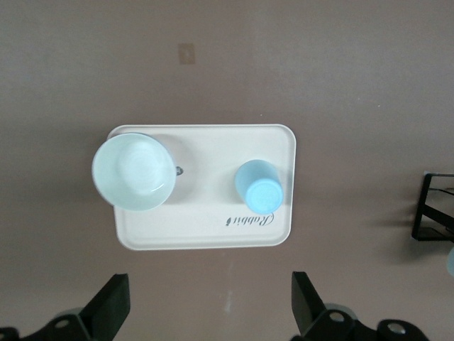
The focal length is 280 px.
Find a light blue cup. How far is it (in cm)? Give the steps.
Location: (257, 184)
Opposite edges: (239, 193), (279, 181)
Span in the image = √((279 - 239)² + (193 - 181)²) = 42 px
Physical span ≈ 6.4 cm
Distance from the camera = focal length × physical span / span in the image = 280 × 6.4 / 42 = 42.7 cm
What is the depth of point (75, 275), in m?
0.498
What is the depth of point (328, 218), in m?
0.506
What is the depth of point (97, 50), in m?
0.405
